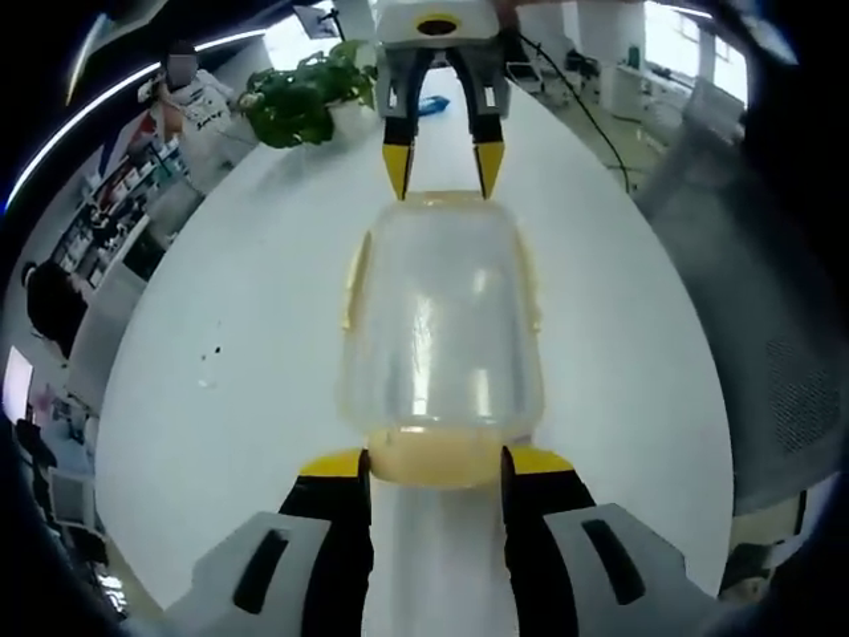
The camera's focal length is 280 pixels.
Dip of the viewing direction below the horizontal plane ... 56°
